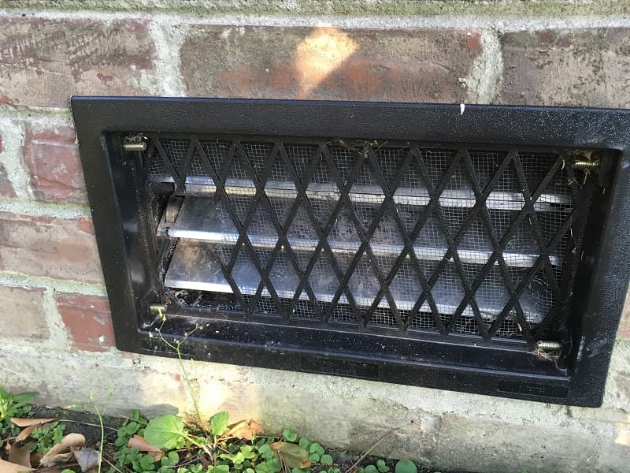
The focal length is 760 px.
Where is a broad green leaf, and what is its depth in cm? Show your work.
Position in the image: (165, 432)
Edges: (144, 434), (183, 429)
Size in pixels = sqrt((183 - 144)**2 + (434 - 429)**2) = 39 px
Real size ~ 3.1 cm
Depth = focal length * real size / size in pixels = 760 * 3.1 / 39 = 60.4 cm
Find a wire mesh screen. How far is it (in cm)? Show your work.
Position in the image: (367, 233)
Edges: (175, 221), (572, 246)
Size in pixels = sqrt((572 - 175)**2 + (246 - 221)**2) = 398 px
Real size ~ 27.7 cm
Depth = focal length * real size / size in pixels = 760 * 27.7 / 398 = 52.9 cm
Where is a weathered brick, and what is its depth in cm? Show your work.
Position in the image: (327, 64)
Edges: (181, 61), (472, 64)
Size in pixels = sqrt((472 - 181)**2 + (64 - 61)**2) = 291 px
Real size ~ 17.9 cm
Depth = focal length * real size / size in pixels = 760 * 17.9 / 291 = 46.7 cm
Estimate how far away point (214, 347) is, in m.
0.574
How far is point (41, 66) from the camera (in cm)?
50.3
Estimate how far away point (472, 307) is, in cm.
53.2
